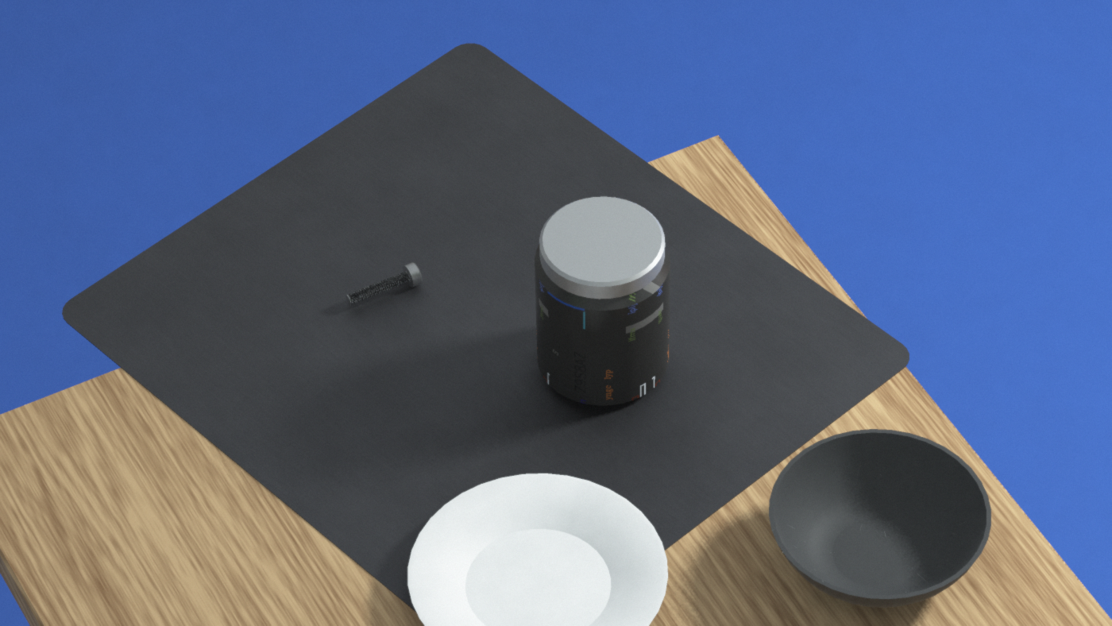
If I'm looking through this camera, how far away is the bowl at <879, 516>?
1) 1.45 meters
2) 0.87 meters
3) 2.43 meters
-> 3) 2.43 meters
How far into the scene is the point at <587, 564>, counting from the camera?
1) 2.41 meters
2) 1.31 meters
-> 1) 2.41 meters
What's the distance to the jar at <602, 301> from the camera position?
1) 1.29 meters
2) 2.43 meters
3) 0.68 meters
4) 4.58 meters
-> 2) 2.43 meters
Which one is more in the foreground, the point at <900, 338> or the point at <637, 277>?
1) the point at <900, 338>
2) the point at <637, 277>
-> 2) the point at <637, 277>
